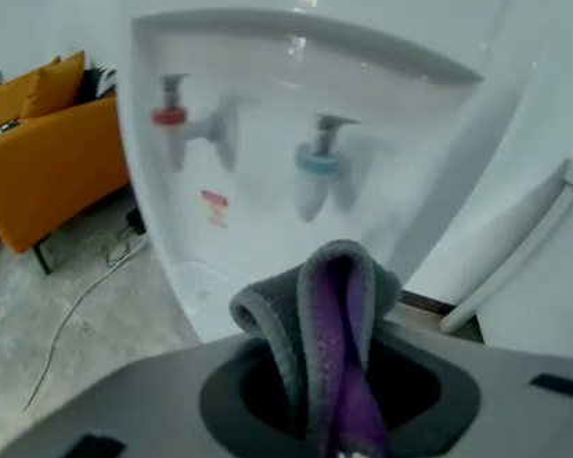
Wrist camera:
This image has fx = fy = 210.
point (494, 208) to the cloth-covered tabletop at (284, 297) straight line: not in this picture
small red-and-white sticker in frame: yes
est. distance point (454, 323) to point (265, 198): 939mm
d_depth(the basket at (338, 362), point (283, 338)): no basket in view
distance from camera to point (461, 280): 592mm
